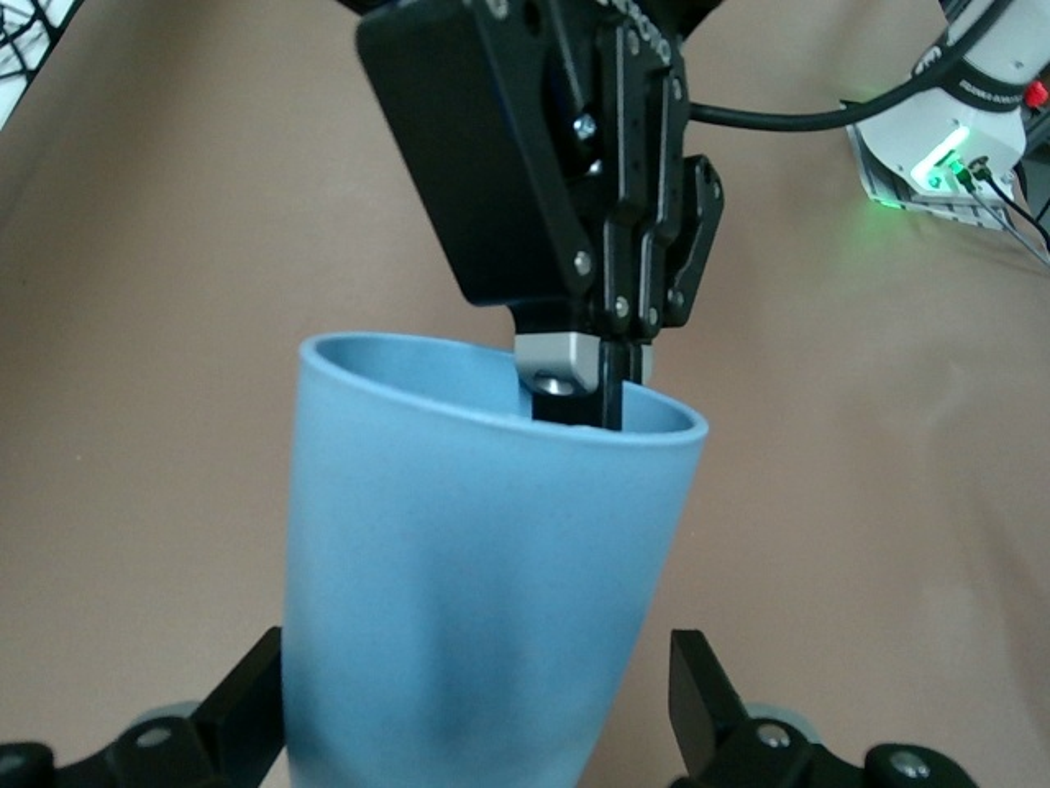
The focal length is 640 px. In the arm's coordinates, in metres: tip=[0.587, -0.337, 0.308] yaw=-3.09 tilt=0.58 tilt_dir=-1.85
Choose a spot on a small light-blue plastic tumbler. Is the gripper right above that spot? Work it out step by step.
Small light-blue plastic tumbler: pixel (479, 545)
Spot straight below the gripper: (490, 641)
Offset right in the picture ≈ -0.011 m
Offset up in the picture ≈ 0.010 m
Picture right, in the arm's axes = (cos(yaw), sin(yaw)) = (cos(-3.09), sin(-3.09)) = (-0.999, -0.052)
Picture up, in the arm's axes = (-sin(yaw), cos(yaw)) = (0.052, -0.999)
Move = offset right * picture right + offset up * picture up = -0.011 * (-0.999, -0.052) + 0.010 * (0.052, -0.999) = (0.012, -0.009) m
Target = tip + move = (0.587, -0.337) + (0.012, -0.009) = (0.599, -0.346) m
Distance to move = sqrt(0.012^2 + (-0.009)^2) = 0.015 m
Lined up (within 0.02 m)? 0.015 < 0.02, so yes
